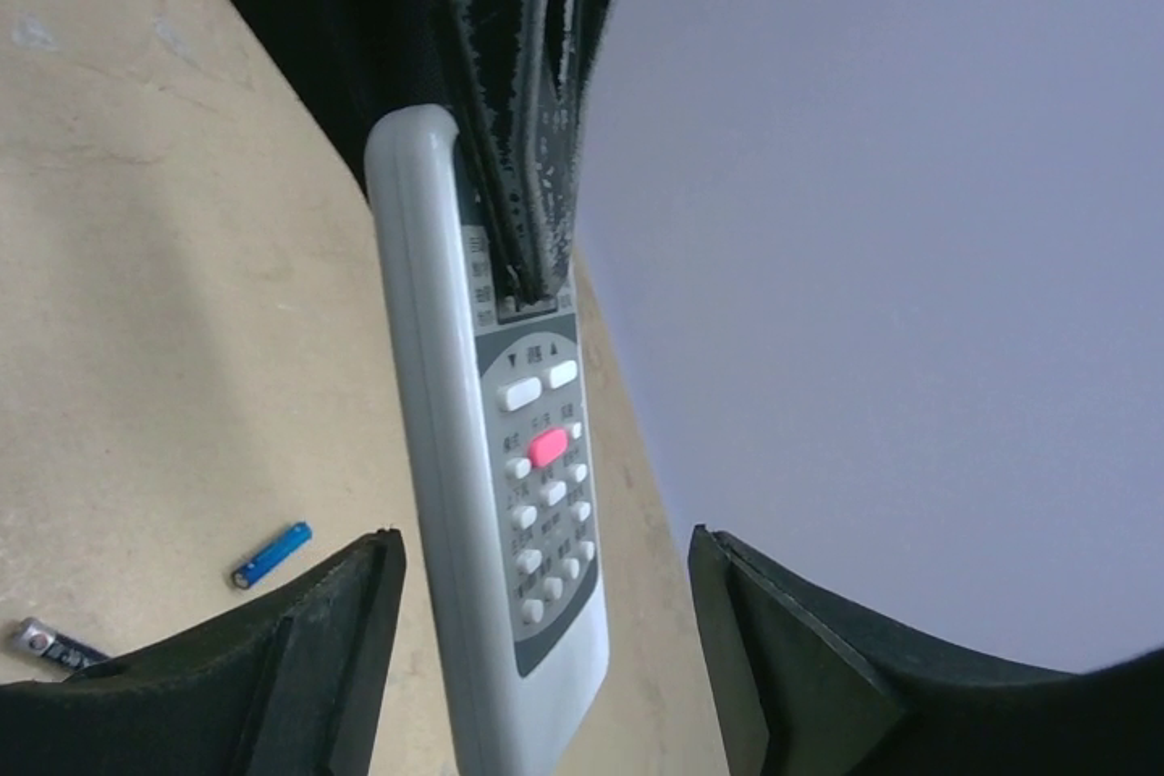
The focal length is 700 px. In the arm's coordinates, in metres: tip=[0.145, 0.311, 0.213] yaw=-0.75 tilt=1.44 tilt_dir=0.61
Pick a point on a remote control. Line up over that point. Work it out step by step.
Remote control: pixel (503, 485)
Where the gripper would land: (547, 521)
Gap right in the picture ≈ -0.021 m
Gap up in the picture ≈ -0.001 m
Picture right, in the arm's axes = (cos(yaw), sin(yaw)) = (cos(-0.75), sin(-0.75)) = (0.732, -0.682)
Picture up, in the arm's axes = (-sin(yaw), cos(yaw)) = (0.682, 0.732)
Move = gap right * picture right + gap up * picture up = -0.021 * (0.732, -0.682) + (-0.001) * (0.682, 0.732) = (-0.016, 0.014) m
Target = tip + move = (0.145, 0.311) + (-0.016, 0.014) = (0.129, 0.325) m
Distance to move = sqrt((-0.016)^2 + 0.014^2) = 0.021 m
Lined up before moving (within 0.02 m)? 0.021 >= 0.02, so no
